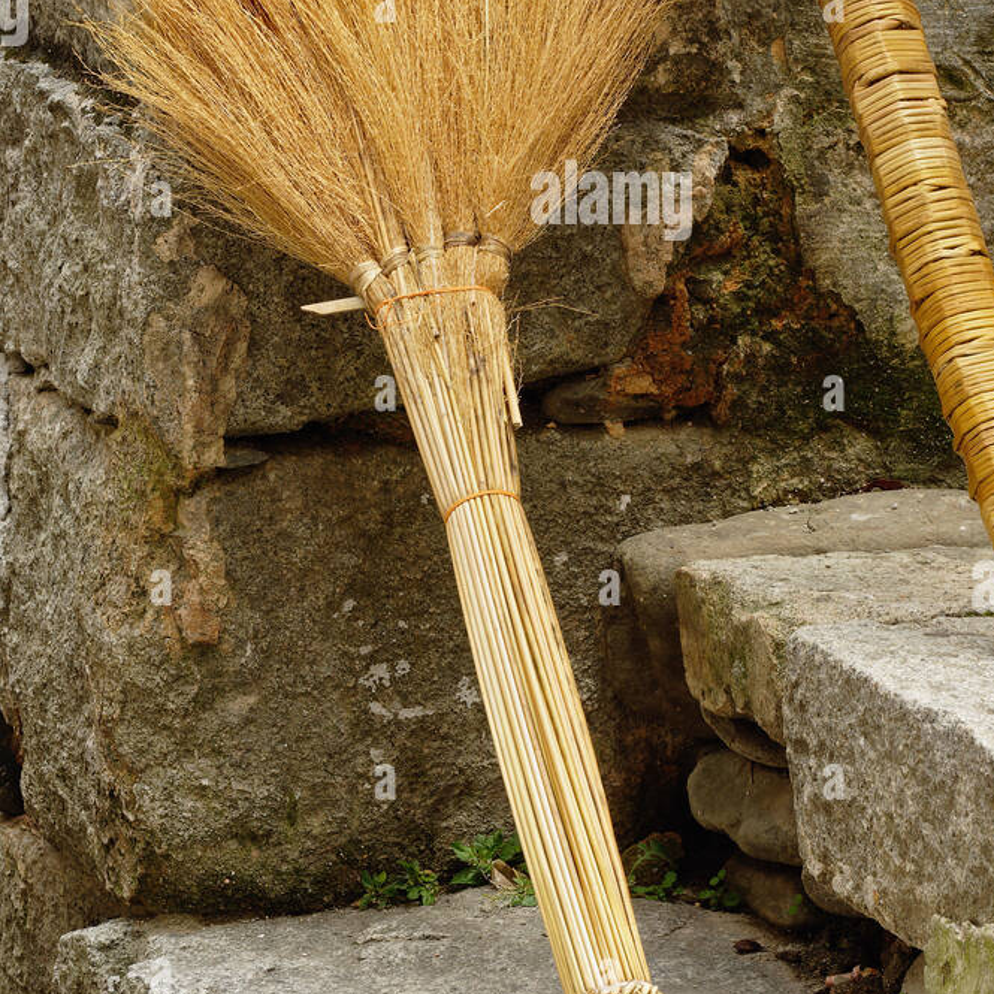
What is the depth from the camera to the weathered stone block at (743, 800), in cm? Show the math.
Edges: (703, 755), (798, 865)
Physical span across the view ≈ 17.9 cm
Span in pixels = √((798 - 703)² + (865 - 755)²) = 145 px
Focal length ≈ 2290 px
Depth = focal length · physical span / span in pixels = 2290 · 17.9 / 145 = 282.7 cm
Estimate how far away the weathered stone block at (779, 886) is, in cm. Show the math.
Edges: (727, 886), (818, 910)
Physical span across the view ≈ 11.4 cm
Span in pixels = √((818 - 727)² + (910 - 886)²) = 94 px
Depth = focal length · physical span / span in pixels = 2290 · 11.4 / 94 = 277.7 cm
